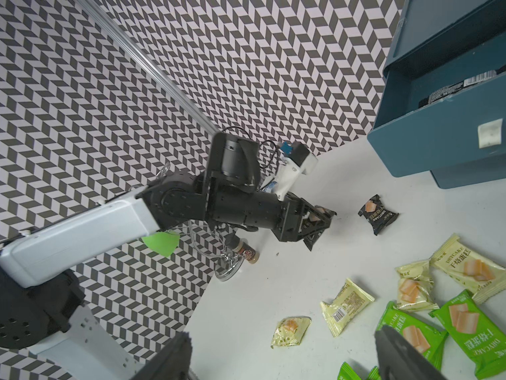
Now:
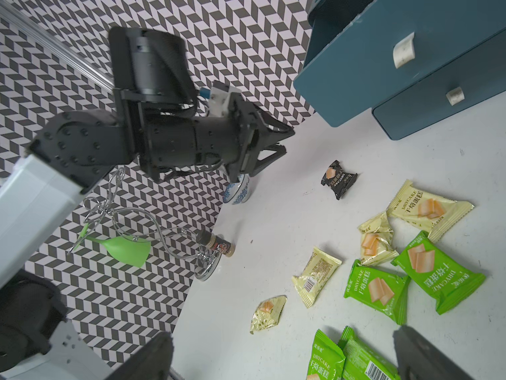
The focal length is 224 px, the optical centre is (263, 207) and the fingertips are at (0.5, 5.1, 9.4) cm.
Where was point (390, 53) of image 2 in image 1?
[474, 133]
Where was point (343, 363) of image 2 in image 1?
out of view
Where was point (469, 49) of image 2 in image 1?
out of view
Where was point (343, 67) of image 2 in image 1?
[420, 133]
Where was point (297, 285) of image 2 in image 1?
[325, 311]
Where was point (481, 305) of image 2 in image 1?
out of view
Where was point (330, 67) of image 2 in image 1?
[407, 131]
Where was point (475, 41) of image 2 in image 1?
out of view
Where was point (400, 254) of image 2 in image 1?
[441, 308]
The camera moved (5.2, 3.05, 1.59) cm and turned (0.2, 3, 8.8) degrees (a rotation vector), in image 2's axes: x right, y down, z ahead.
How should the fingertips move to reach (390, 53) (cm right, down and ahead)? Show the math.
Match in image 1: (474, 133)
Lens distortion: small, but non-square pixels can throw off triangulation
Depth by eye ~ 18.0 cm
Right of the camera ~ 10.1 cm
Down from the camera ~ -11.6 cm
Offset = (right, down, depth) - fingertips = (10.1, -11.6, 18.0) - (0.5, 5.1, 9.4) = (9.6, -16.7, 8.6) cm
If I closed now, would that point be between the fingertips? no
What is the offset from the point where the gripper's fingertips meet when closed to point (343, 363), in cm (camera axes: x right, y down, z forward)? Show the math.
Match in image 1: out of view, so can't triangulate
Depth by eye ~ 25.2 cm
Right of the camera ~ 8.9 cm
Down from the camera ~ 16.4 cm
Offset = (right, down, depth) - fingertips = (8.9, 16.4, 25.2) - (0.5, 5.1, 9.4) = (8.4, 11.3, 15.8) cm
If I closed now, would that point be between the fingertips? no
